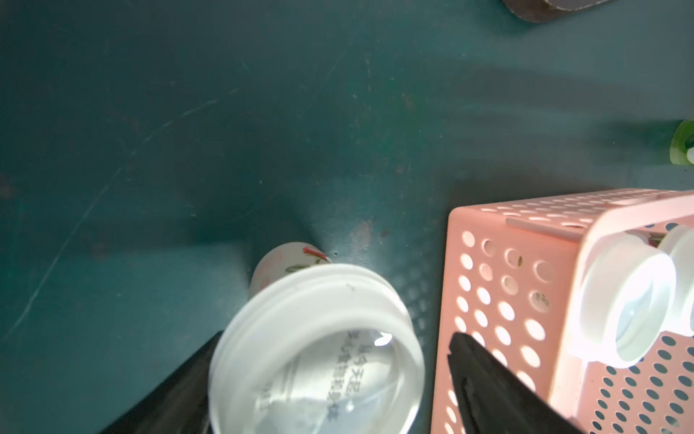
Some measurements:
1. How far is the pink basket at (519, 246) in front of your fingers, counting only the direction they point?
40 mm
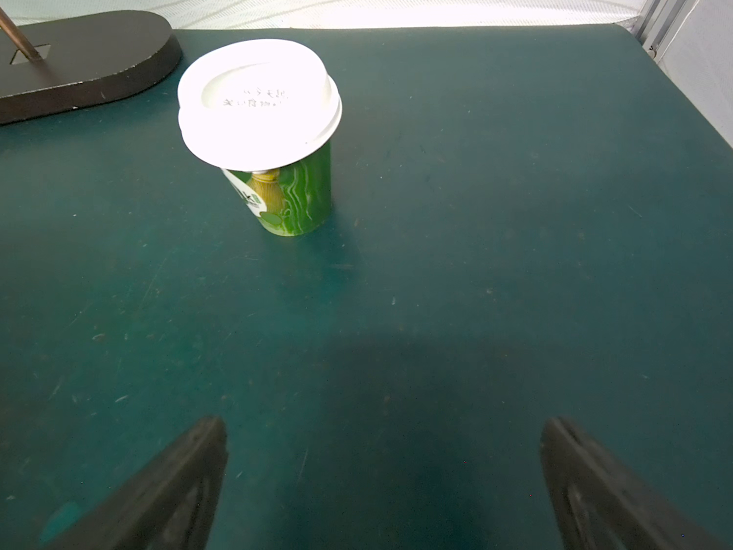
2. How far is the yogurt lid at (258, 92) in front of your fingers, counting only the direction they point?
105 mm
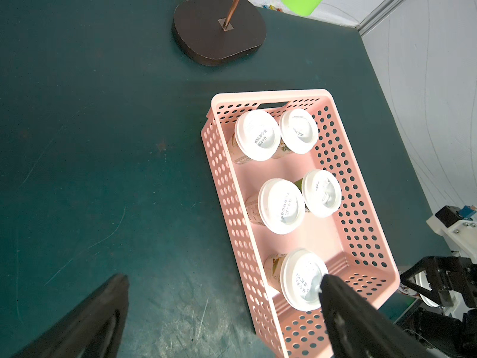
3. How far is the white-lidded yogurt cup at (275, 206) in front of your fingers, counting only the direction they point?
164 mm
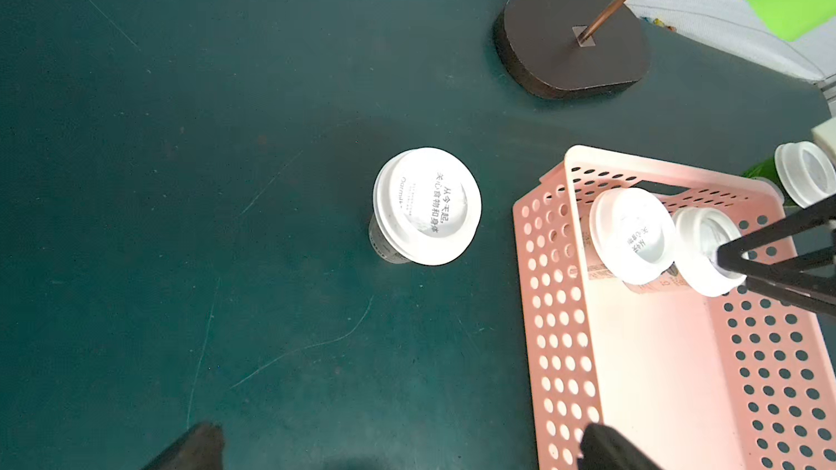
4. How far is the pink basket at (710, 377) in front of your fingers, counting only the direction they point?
207 mm
